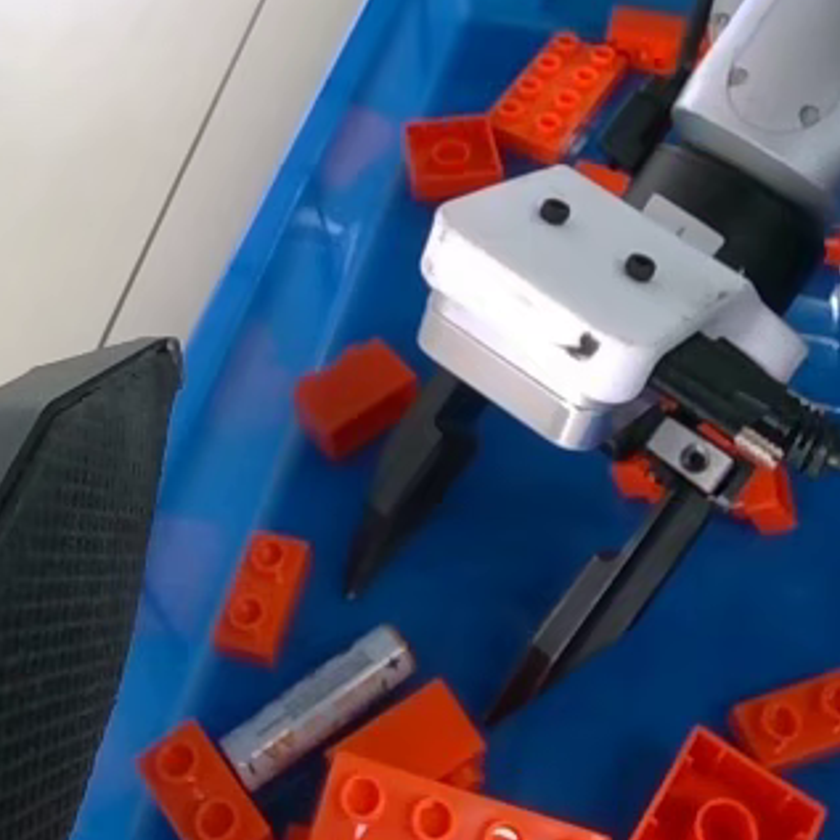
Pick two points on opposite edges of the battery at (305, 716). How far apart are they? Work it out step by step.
Physical size ≈ 4.4 cm
Edge pixels: (233, 769), (407, 643)
Size in the image = √((407 - 233)² + (769 - 643)²) = 215 px
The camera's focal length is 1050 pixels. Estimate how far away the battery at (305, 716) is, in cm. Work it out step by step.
Depth = focal length × physical size / size in the image = 1050 × 4.4 / 215 = 21.5 cm
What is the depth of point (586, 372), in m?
0.16
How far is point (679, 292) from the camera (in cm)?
17.4
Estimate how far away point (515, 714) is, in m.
0.23
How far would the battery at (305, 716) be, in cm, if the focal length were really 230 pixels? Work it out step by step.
Depth = focal length × physical size / size in the image = 230 × 4.4 / 215 = 4.7 cm
